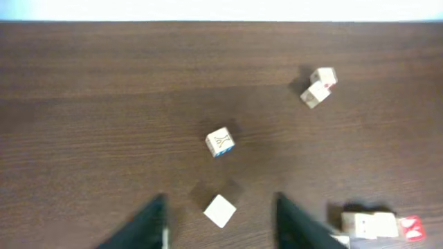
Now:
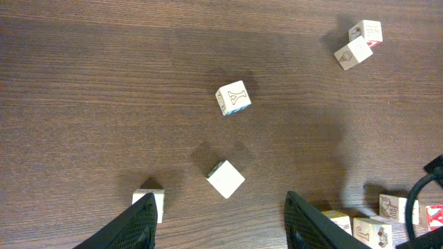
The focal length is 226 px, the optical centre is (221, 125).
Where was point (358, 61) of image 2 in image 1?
[319, 100]
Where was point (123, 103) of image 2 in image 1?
[131, 155]
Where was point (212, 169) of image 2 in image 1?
[208, 204]
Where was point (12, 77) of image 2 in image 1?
[42, 143]
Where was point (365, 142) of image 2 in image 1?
[340, 166]
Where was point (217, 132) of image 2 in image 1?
[210, 171]
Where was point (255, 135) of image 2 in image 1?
[242, 171]
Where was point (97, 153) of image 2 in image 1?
[110, 200]
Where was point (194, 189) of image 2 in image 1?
[195, 223]
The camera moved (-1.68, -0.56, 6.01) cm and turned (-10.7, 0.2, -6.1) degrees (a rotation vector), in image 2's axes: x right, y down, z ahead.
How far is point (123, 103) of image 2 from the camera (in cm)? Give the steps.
In image 1: (131, 155)
Lens distortion: small
Corrected for the turn = (131, 155) rotated by (10.7, -0.2, 6.1) degrees = (130, 103)
Disparity in x = 130 - 123 = 7 px, too small to triangulate
Depth by eye ~ 26.8 cm
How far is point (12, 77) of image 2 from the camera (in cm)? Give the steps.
In image 1: (42, 143)
Lens distortion: small
Corrected for the turn = (42, 143) rotated by (10.7, -0.2, 6.1) degrees = (40, 81)
Disparity in x = 40 - 12 = 28 px
Pixels from centre = 40 - 221 = -181 px
Depth = (focal length * move right - pixels from centre * move ahead) / disparity = (226 * (-1.68) - (-181) * 6.01) / 28 = (-379.68 - (-1087.81)) / 28 = 708.13 / 28 = 25.3 cm
